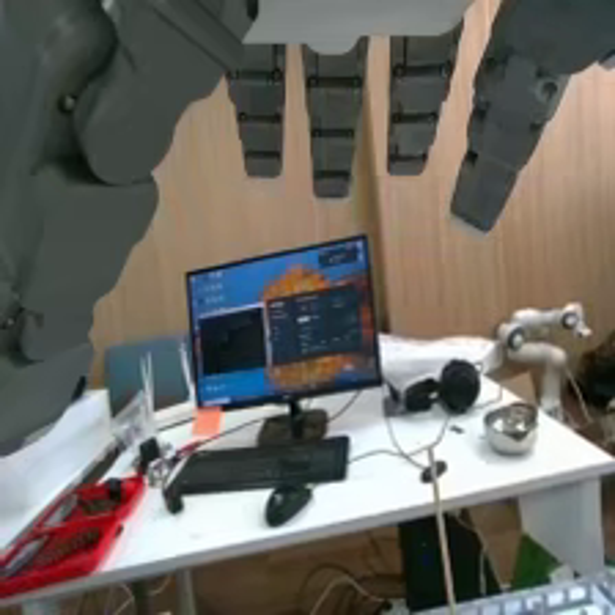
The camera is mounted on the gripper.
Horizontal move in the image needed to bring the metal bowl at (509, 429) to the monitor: left.
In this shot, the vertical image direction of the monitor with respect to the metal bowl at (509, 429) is up.
